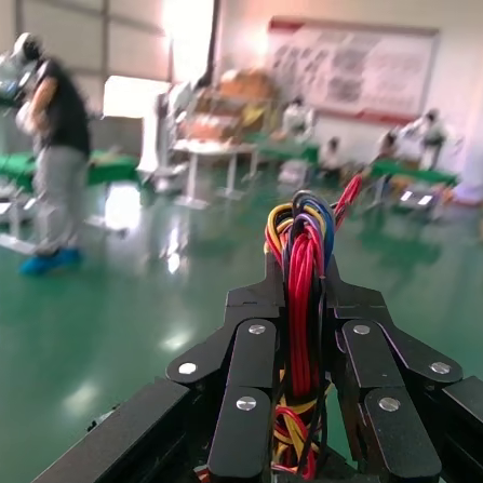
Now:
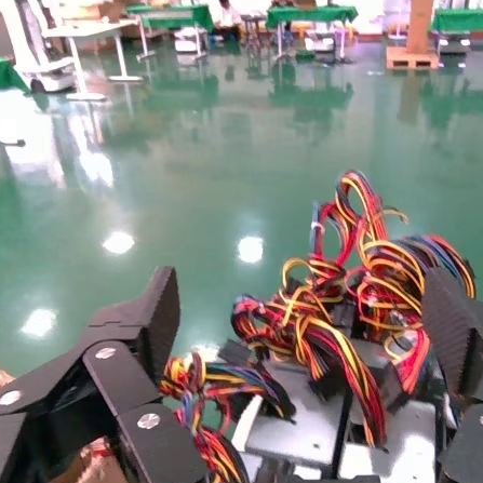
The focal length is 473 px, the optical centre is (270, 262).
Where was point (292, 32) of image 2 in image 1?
[390, 185]
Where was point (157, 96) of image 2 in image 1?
[251, 215]
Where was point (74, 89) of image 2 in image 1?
[182, 194]
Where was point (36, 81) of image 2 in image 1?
[150, 181]
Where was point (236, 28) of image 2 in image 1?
[338, 171]
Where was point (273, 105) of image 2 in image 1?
[360, 246]
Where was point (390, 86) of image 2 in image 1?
[480, 256]
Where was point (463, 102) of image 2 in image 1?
out of view
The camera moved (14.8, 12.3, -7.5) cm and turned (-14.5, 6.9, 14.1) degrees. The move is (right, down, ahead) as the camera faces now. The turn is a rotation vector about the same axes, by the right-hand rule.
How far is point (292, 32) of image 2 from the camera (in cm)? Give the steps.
Same point in image 1: (390, 185)
Lens distortion: small
Corrected for the turn = (390, 185) rotated by (14.5, -6.9, -14.1) degrees = (300, 36)
Disparity in x = 300 - 292 = 8 px, too small to triangulate
Depth ≈ 849.4 cm
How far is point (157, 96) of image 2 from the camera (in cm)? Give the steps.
Same point in image 1: (251, 215)
Lens distortion: small
Corrected for the turn = (251, 215) rotated by (14.5, -6.9, -14.1) degrees = (164, 102)
Disparity in x = 164 - 157 = 7 px, too small to triangulate
Depth ≈ 535.7 cm
